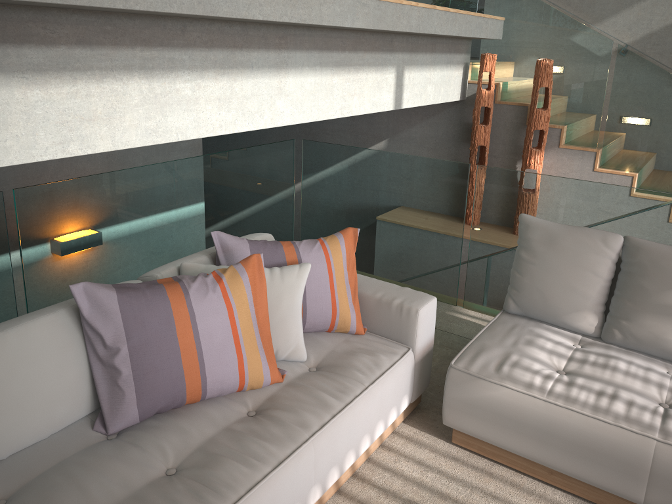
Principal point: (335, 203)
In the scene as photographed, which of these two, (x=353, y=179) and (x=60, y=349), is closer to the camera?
(x=60, y=349)

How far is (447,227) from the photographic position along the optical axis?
12.6 ft

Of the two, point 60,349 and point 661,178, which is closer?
point 60,349

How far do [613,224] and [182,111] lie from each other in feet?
7.90

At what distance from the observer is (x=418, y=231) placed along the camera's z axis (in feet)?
13.0

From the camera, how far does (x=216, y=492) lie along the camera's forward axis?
1.70 metres

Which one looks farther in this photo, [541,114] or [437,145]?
[437,145]

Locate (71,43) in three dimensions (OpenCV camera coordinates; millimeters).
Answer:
(-1034, -623, 2264)

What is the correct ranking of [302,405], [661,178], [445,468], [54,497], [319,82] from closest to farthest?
1. [54,497]
2. [302,405]
3. [445,468]
4. [319,82]
5. [661,178]

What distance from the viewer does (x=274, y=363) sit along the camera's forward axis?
2.22 meters

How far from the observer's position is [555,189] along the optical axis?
11.1 ft

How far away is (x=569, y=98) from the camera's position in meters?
5.25

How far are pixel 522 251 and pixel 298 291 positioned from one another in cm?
117

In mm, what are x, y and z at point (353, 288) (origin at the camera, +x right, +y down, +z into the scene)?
(80, 389, 2652)

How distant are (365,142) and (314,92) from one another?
9.42 ft

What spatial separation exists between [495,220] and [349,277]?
4.56ft

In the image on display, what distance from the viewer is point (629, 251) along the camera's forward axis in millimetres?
2655

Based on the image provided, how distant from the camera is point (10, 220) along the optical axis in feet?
12.7

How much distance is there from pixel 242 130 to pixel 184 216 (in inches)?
30.6

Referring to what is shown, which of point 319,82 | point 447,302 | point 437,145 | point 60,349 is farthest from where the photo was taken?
point 437,145

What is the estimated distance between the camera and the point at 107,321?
196 cm

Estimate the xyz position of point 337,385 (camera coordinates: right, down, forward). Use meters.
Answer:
(0.01, 0.71, 2.24)

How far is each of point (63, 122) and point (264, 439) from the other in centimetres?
144
